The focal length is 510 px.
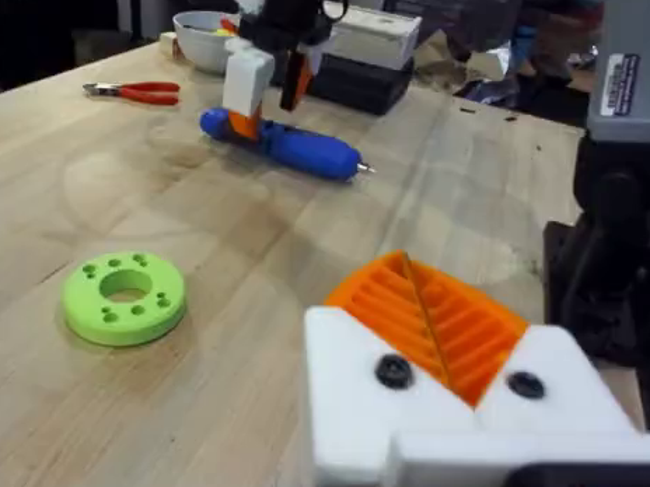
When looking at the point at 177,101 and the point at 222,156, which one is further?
the point at 177,101

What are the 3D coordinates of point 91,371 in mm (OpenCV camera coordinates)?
(-155, 85, 326)

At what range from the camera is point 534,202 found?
2.124 feet

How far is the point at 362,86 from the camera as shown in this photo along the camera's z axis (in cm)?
78.3

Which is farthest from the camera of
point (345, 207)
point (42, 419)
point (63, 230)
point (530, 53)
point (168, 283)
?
point (530, 53)

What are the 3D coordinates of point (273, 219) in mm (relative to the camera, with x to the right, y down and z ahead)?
(-52, -25, 515)

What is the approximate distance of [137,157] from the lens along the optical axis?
571 millimetres

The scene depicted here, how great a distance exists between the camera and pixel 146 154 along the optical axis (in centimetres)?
58.1

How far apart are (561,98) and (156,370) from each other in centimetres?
168.6

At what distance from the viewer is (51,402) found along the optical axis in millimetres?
302

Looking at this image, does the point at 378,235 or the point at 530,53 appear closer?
the point at 378,235

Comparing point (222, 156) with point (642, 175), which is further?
point (222, 156)

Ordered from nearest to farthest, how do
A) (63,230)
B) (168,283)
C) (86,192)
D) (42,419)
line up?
(42,419) < (168,283) < (63,230) < (86,192)

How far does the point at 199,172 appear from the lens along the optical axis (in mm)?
567

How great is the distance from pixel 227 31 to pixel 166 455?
0.76 m

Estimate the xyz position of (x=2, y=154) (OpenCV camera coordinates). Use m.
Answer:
(-0.351, -0.097, 0.527)

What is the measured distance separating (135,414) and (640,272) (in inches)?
16.53

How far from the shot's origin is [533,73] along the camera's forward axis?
1.68 meters

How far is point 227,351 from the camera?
36.3 centimetres

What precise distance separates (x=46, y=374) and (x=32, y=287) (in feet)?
0.29

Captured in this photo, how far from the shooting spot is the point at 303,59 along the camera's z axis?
1.815 ft

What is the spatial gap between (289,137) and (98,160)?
0.22 meters

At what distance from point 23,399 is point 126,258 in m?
0.13
